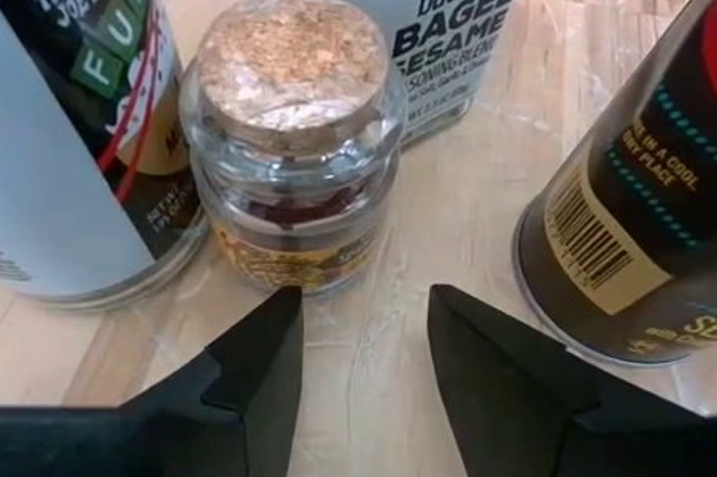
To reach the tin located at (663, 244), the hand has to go right.
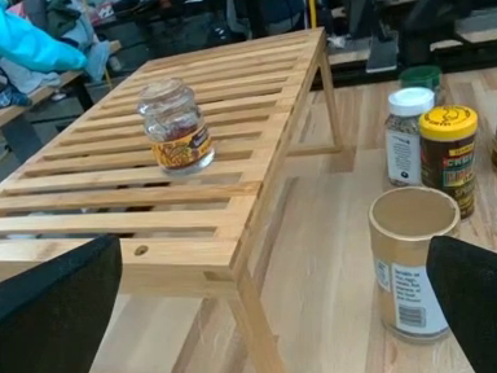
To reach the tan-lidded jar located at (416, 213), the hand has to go right.
